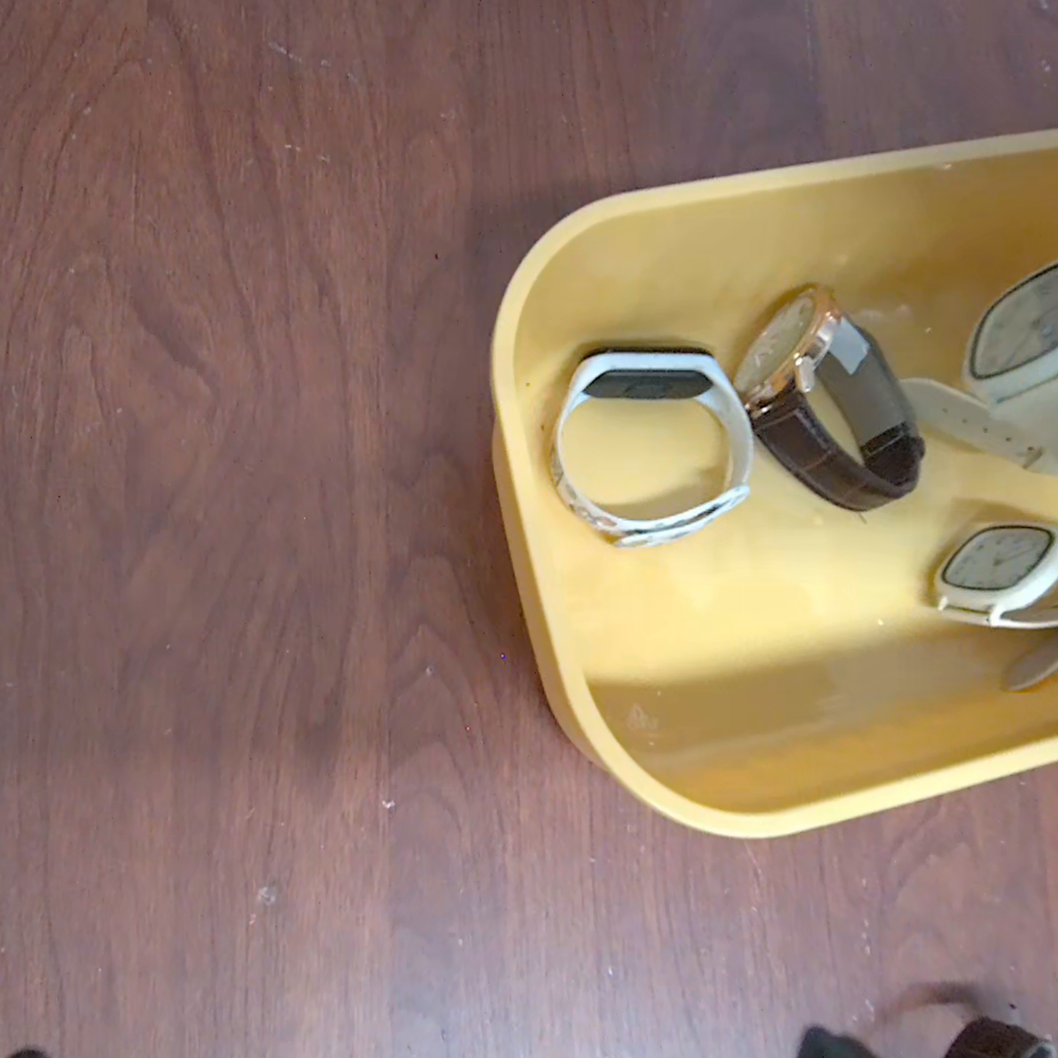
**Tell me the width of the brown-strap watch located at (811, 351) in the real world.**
4.7 cm

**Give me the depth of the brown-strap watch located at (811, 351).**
25.2 cm

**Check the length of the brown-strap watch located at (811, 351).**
7.2 cm

